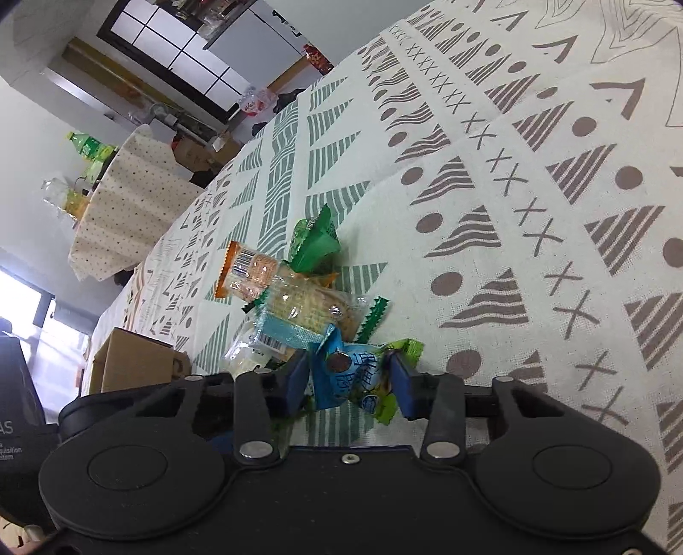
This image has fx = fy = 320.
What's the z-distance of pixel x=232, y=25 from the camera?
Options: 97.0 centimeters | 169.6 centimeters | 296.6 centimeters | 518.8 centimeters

169.6 centimeters

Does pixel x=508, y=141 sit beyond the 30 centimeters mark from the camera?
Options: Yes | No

No

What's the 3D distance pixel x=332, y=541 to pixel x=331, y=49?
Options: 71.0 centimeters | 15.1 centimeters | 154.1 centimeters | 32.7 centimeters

154.1 centimeters

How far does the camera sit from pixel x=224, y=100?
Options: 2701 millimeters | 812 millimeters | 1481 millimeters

2701 millimeters

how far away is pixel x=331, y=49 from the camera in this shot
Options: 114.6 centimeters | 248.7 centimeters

114.6 centimeters

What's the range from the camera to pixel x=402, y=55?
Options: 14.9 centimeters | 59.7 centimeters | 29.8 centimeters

29.8 centimeters

